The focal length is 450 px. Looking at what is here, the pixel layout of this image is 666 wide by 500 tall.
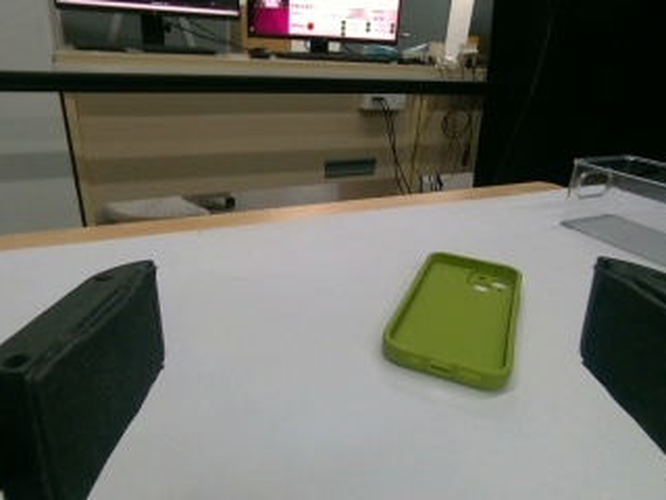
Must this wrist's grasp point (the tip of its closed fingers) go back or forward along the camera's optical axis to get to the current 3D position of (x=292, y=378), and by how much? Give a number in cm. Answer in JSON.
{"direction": "forward", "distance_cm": 13.9}

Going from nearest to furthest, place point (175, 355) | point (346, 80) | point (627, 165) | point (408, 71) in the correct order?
point (175, 355), point (627, 165), point (346, 80), point (408, 71)

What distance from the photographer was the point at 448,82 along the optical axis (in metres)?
1.336

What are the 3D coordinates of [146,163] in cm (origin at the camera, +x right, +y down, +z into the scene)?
(-57.4, -26.6, 137.5)

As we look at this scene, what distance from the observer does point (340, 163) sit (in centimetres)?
166.6

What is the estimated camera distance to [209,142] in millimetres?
1430

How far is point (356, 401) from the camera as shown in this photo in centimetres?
23.9

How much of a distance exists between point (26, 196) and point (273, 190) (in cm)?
74.6

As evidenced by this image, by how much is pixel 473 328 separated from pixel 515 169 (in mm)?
1311

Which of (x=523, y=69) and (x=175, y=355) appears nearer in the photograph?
(x=175, y=355)

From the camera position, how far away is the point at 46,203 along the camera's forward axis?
1.272m

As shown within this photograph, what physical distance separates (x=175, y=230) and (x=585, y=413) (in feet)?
1.341

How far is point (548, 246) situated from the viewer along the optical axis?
0.455 metres

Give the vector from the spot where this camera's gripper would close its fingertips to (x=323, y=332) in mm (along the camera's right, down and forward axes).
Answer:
(-13, 46, 182)

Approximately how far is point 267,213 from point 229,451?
0.384 m

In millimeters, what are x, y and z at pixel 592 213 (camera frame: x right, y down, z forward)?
(274, -39, 483)

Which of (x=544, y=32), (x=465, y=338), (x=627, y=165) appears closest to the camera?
(x=465, y=338)

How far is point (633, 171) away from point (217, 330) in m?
0.486

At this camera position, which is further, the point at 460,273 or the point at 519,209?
the point at 519,209

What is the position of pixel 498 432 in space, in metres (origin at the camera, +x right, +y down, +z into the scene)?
(0.082, 0.090, 0.224)

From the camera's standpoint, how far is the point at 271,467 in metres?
0.198

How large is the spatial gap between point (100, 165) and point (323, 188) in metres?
0.747

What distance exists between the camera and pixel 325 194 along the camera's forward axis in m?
1.695

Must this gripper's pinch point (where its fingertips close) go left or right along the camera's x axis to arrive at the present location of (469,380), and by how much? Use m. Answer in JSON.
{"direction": "right", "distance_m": 0.069}

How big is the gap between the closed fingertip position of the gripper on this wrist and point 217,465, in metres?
0.134

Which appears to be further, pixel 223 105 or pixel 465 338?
pixel 223 105

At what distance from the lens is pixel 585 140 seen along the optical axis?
1247 mm
